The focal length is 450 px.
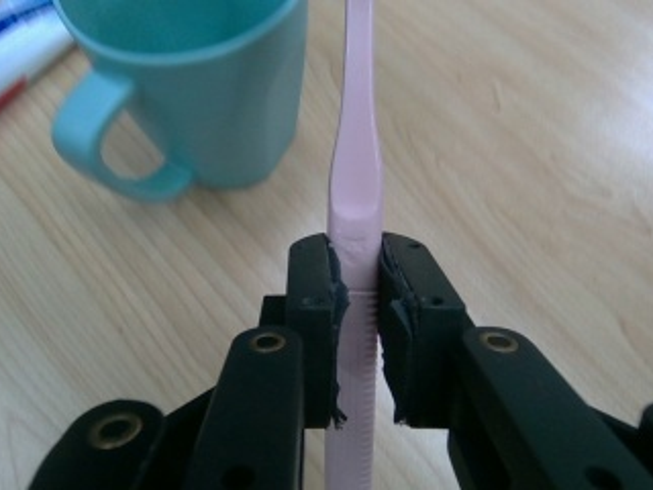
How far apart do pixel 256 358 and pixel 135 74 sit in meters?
0.110

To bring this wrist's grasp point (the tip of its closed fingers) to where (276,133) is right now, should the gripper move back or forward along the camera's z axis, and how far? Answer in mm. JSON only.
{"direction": "forward", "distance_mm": 88}

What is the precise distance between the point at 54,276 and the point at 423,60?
0.231 m

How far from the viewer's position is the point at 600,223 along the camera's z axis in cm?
22.8

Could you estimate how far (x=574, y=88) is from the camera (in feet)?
0.842

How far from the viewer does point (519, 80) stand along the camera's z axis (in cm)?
25.8

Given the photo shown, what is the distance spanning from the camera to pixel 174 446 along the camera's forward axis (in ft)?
0.195

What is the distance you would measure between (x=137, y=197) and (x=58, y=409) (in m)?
0.102

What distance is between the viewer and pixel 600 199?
9.17 inches

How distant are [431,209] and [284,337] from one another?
171mm

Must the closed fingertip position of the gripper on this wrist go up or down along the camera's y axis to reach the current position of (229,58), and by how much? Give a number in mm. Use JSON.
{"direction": "up", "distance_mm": 64}

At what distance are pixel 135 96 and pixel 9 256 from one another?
12.8 centimetres

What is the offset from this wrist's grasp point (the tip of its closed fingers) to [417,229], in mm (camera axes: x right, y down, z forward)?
(39, -14, 111)

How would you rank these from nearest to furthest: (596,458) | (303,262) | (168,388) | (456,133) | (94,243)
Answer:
1. (596,458)
2. (303,262)
3. (168,388)
4. (94,243)
5. (456,133)

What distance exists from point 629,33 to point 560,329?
195mm

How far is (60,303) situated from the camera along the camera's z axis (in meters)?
0.205

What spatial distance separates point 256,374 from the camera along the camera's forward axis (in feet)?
0.206

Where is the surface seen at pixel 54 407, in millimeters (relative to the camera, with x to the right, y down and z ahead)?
(-119, 71, 190)

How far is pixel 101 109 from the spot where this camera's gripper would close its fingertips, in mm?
93

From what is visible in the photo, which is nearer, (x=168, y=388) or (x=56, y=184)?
(x=168, y=388)

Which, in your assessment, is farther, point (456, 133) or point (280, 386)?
point (456, 133)

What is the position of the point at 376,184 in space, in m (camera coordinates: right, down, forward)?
(0.011, -0.013, 0.096)

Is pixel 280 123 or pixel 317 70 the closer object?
pixel 280 123

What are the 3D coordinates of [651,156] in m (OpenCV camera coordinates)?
(0.176, -0.048, 0.243)

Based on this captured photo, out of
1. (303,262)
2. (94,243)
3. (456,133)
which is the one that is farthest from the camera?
(456,133)

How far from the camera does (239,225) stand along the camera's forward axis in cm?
22.2

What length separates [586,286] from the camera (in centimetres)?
21.6
